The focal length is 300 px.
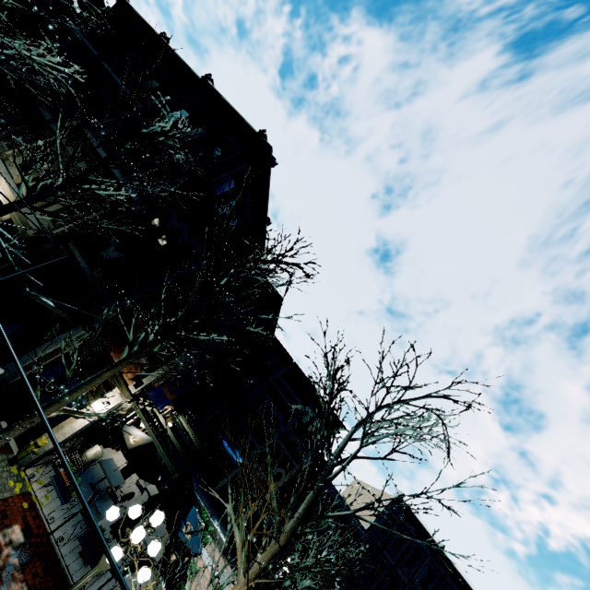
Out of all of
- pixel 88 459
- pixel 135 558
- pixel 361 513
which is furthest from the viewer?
pixel 361 513

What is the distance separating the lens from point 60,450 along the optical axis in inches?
77.5

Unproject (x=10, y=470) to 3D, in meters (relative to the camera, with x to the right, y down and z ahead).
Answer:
(-8.20, 5.06, 8.51)

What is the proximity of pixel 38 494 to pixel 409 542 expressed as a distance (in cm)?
2987

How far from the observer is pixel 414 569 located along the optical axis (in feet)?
84.2

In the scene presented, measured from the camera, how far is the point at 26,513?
8133 mm

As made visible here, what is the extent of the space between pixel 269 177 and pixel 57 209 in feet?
32.3

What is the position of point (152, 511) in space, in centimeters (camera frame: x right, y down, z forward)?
(-665, 1009, 1377)

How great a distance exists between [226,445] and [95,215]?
1853 centimetres

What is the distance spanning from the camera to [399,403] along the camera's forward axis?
647 centimetres

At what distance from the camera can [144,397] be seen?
1112cm

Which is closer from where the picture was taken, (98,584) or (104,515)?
(98,584)

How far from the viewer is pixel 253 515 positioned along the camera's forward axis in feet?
81.5

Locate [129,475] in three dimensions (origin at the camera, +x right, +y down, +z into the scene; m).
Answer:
(-7.31, 7.96, 13.02)

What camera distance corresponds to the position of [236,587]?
5.58 metres

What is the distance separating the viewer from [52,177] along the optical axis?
7566 millimetres

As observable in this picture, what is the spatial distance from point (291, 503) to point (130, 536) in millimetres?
3050

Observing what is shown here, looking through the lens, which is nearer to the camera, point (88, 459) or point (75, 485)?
point (75, 485)

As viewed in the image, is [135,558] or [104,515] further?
[104,515]

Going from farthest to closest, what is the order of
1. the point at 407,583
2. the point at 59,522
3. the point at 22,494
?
the point at 407,583 > the point at 59,522 > the point at 22,494

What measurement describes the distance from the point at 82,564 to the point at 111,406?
445 centimetres

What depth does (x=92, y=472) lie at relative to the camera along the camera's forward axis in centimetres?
1215

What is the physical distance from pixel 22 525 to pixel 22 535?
237mm
